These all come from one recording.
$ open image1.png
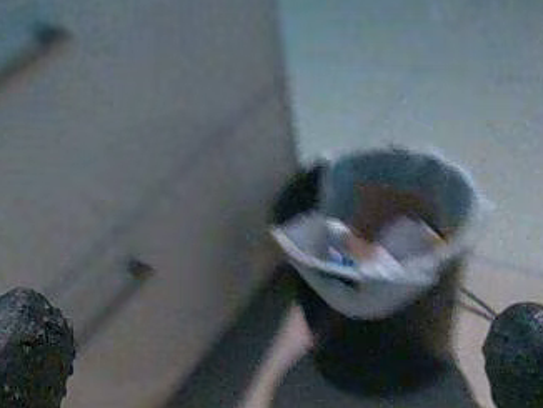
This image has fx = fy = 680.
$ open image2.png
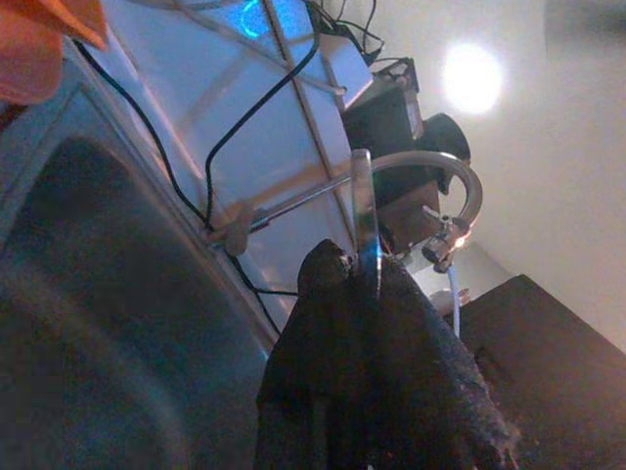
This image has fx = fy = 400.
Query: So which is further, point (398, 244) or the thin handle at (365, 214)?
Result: Point (398, 244) lies farther out.
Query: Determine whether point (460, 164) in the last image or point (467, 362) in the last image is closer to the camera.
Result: Point (467, 362) in the last image sits closer.
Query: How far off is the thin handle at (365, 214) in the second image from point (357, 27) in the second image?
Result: Close to 18.6 inches.
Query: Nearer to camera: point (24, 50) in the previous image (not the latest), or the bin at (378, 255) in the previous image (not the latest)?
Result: Looks like point (24, 50) in the previous image (not the latest).
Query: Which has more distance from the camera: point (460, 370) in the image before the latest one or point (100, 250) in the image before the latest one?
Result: That's point (460, 370) in the image before the latest one.
